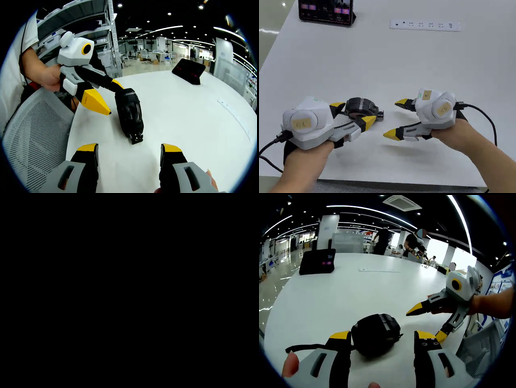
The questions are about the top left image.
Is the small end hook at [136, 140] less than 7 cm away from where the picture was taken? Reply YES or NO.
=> NO
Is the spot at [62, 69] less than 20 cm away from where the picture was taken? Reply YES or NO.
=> YES
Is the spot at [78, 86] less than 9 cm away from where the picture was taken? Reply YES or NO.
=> NO
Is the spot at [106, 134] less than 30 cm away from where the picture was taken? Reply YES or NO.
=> YES
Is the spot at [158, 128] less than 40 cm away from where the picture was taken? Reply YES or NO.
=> YES
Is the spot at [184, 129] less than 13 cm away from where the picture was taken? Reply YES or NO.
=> NO
